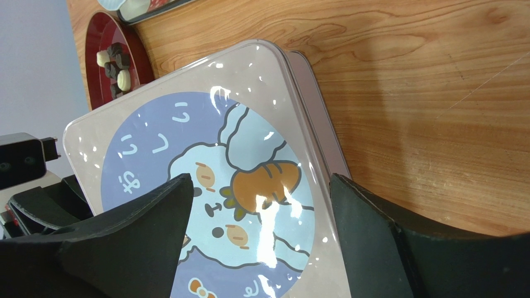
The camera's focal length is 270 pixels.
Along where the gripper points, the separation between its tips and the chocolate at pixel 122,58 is 31.3 cm.
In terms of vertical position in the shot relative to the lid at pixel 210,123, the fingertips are further down.
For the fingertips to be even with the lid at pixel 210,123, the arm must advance 3.8 cm.
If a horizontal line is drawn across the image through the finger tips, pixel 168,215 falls below it.
